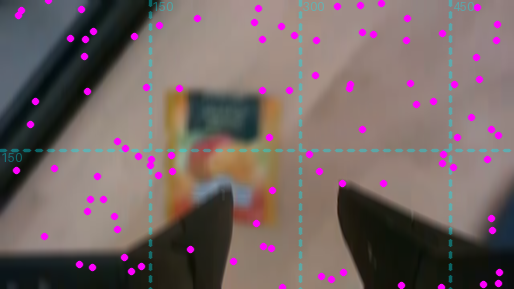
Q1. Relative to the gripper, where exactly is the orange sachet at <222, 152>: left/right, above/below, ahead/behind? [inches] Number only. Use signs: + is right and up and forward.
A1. -1.2, 0.2, 1.4

